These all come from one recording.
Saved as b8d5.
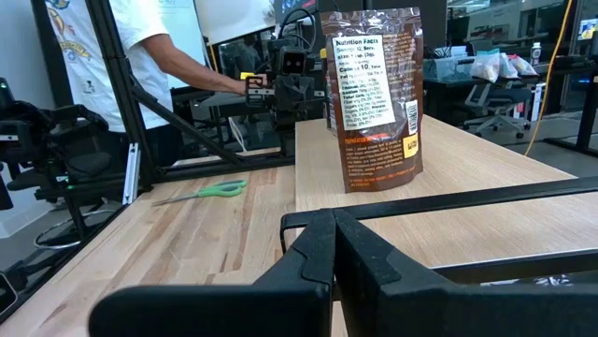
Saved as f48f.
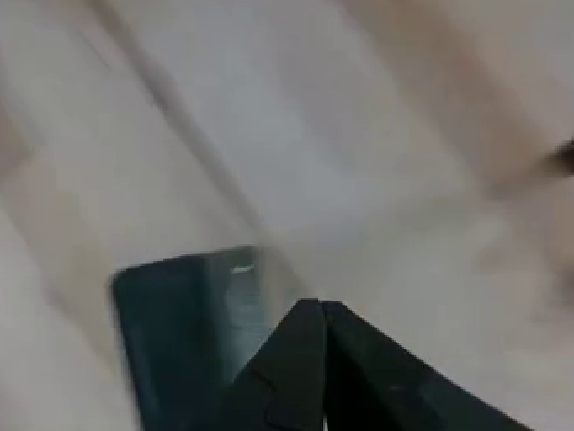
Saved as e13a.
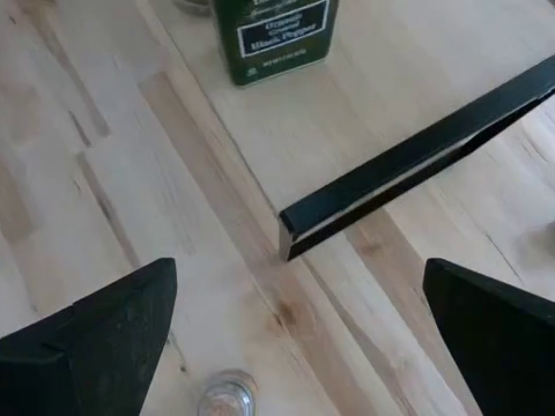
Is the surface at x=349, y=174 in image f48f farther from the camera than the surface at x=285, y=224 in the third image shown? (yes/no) yes
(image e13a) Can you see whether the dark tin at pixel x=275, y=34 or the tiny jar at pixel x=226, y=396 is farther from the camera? tiny jar
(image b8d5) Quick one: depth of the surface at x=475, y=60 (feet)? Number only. 7
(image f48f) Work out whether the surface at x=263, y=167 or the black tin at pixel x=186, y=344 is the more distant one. surface at x=263, y=167
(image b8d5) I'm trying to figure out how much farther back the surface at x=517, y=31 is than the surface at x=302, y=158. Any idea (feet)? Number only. 10
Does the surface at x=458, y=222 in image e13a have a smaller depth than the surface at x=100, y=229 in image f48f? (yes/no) no
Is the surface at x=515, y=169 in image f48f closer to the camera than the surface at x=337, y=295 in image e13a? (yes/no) yes
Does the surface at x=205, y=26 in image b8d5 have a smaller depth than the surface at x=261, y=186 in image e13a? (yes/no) no
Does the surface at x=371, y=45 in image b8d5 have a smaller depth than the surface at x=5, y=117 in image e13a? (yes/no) yes
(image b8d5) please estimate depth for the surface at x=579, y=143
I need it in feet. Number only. 9
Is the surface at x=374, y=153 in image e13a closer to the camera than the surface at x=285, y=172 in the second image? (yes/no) yes
